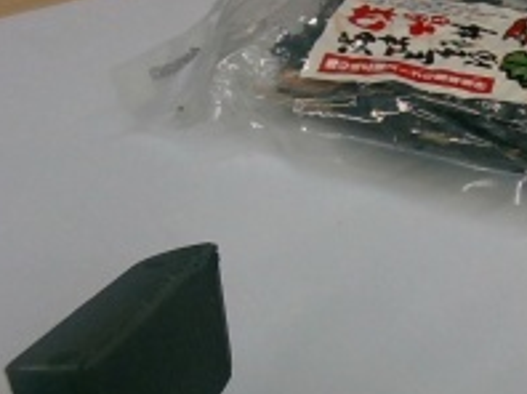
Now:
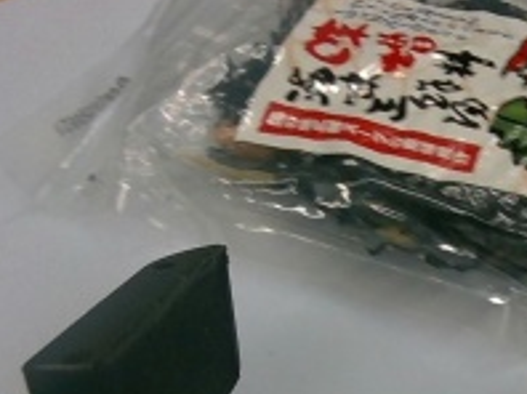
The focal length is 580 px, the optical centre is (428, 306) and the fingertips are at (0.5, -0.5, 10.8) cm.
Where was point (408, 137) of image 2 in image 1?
[438, 73]
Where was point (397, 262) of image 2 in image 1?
[438, 153]
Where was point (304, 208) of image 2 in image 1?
[363, 118]
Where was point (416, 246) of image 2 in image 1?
[452, 142]
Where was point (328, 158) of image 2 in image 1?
[378, 85]
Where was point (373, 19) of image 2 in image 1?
[398, 5]
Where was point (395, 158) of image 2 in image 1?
[429, 85]
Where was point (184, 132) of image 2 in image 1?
[258, 72]
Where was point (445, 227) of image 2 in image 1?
[475, 126]
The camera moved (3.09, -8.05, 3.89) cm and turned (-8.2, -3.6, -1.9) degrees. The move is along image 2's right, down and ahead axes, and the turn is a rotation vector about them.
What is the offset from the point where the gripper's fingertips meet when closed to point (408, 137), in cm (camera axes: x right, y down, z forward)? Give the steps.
Same point in image 1: (438, 73)
Lens distortion: small
Without the rotation = (438, 73) rotated by (8.2, 3.6, 1.9) degrees = (486, -30)
Shift in y = -30 - 137 = -167 px
Pixels from centre = -30 - 306 = -336 px
Depth = (focal length · move down - pixels from centre · move ahead) / shift = (580 · (-8.05) - (-336) · 3.89) / (-167) = (-4669 - (-1307.04)) / (-167) = -3361.96 / (-167) = 20.1 cm
Right of the camera = (x - centre x) · depth / focal length = (408 - 428) · 20.1 / 580 = -0.7 cm
Down from the camera = (y - centre y) · depth / focal length = (137 - 306) · 20.1 / 580 = -5.9 cm
From the fingertips = (right, down, depth) - fingertips = (-0.7, -5.9, 20.1) - (0.5, -0.5, 10.8) = (-1.2, -5.4, 9.3) cm
Between the fingers? no
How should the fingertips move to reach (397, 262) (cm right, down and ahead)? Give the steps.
Same point in image 1: (438, 153)
Lens distortion: small
Without the rotation = (438, 153) rotated by (8.2, 3.6, 1.9) degrees = (483, 60)
Shift in y = 60 - 262 = -202 px
Pixels from centre = 60 - 306 = -246 px
Depth = (focal length · move down - pixels from centre · move ahead) / shift = (580 · (-8.05) - (-246) · 3.89) / (-202) = (-4669 - (-956.94)) / (-202) = -3712.06 / (-202) = 18.4 cm
Right of the camera = (x - centre x) · depth / focal length = (397 - 428) · 18.4 / 580 = -1.0 cm
Down from the camera = (y - centre y) · depth / focal length = (262 - 306) · 18.4 / 580 = -1.4 cm
From the fingertips = (right, down, depth) - fingertips = (-1.0, -1.4, 18.4) - (0.5, -0.5, 10.8) = (-1.5, -0.9, 7.6) cm
Between the fingers? no
